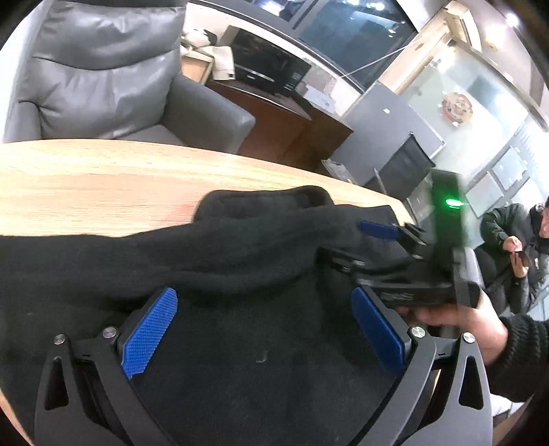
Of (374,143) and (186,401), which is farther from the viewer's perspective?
(374,143)

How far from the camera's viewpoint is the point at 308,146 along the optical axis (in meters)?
1.59

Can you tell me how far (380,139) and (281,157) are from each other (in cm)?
98.4

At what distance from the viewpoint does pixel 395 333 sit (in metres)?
0.06

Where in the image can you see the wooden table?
(103, 185)

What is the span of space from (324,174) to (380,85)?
3.828 ft

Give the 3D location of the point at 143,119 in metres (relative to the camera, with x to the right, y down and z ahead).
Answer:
(-0.466, -0.412, 0.631)

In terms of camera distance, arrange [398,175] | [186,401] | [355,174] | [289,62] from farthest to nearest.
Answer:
[355,174] > [398,175] > [289,62] > [186,401]

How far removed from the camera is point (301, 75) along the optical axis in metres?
1.08

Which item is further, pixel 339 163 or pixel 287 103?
pixel 339 163

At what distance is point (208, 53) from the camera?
76.1 centimetres

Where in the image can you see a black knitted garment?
[240, 247]

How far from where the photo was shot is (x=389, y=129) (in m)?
1.54

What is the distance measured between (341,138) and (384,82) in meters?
0.88

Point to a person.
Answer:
(518,247)

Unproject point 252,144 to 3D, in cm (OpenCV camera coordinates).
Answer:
(-9.4, -53.7, 129.4)

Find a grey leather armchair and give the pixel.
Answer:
(110, 79)

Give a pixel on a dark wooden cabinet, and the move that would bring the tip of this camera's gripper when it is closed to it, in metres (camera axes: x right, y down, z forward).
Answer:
(285, 127), offset (0.122, -0.682, 1.131)

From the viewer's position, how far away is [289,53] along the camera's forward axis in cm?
93.0

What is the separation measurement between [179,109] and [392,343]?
877 mm

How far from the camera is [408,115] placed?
1.39 meters

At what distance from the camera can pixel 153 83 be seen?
1.850ft
